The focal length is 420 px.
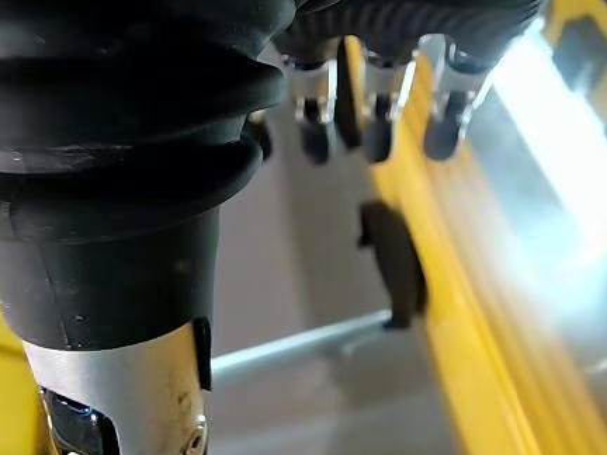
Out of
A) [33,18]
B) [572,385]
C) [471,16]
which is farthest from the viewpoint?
[572,385]

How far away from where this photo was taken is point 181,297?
0.07 m

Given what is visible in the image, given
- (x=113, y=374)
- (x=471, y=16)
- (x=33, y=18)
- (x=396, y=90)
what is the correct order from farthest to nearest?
(x=396, y=90) → (x=471, y=16) → (x=113, y=374) → (x=33, y=18)

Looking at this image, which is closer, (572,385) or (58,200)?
(58,200)

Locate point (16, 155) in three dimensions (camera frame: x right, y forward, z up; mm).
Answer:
(-35, 53, 9)

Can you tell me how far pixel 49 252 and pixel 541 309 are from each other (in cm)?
39.0

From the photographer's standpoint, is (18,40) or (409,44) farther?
(409,44)

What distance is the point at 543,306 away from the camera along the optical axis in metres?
0.36

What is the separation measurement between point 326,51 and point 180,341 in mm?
100

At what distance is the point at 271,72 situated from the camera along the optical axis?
6.8cm

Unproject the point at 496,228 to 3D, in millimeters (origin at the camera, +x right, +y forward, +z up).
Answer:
(186, 394, -1)

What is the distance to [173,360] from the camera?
0.245 feet

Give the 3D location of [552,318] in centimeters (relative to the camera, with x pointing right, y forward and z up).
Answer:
(21.7, 35.4, -7.8)

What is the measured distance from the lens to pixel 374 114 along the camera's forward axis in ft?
0.62

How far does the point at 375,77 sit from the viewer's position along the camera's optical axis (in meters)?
0.17

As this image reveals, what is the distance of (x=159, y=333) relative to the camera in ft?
0.23

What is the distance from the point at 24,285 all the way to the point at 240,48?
4.6 centimetres

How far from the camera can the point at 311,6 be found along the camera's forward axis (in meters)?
0.07

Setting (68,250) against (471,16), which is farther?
(471,16)

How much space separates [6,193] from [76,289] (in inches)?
0.63

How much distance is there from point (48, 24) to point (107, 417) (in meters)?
0.06

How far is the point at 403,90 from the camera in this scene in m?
0.18
